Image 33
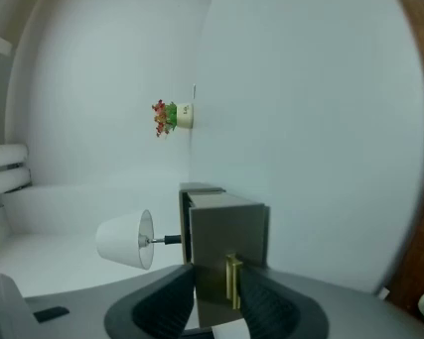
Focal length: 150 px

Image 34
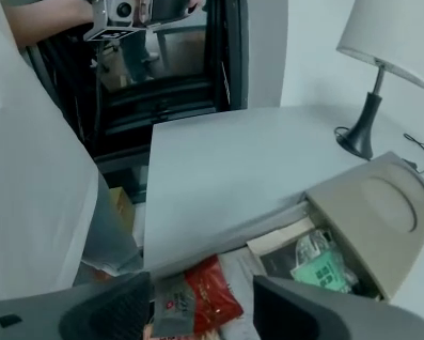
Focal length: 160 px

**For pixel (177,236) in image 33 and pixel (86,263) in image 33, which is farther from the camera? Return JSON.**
{"result": "pixel (86,263) in image 33"}

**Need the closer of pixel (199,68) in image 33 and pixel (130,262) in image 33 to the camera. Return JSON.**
{"result": "pixel (130,262) in image 33"}

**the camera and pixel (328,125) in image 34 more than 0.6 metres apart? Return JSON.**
{"result": false}

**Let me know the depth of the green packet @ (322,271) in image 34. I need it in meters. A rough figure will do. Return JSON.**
{"result_m": 0.10}

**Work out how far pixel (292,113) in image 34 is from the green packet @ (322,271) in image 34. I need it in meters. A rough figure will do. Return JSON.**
{"result_m": 0.48}

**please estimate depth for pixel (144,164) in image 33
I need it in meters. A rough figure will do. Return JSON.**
{"result_m": 1.09}

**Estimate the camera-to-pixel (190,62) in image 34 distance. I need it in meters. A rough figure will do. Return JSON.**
{"result_m": 1.17}

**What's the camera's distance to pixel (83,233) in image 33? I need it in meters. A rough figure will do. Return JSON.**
{"result_m": 0.90}

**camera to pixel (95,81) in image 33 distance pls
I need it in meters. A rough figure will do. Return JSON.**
{"result_m": 0.99}

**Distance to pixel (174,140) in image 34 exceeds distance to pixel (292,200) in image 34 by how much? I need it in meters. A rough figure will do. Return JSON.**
{"result_m": 0.15}

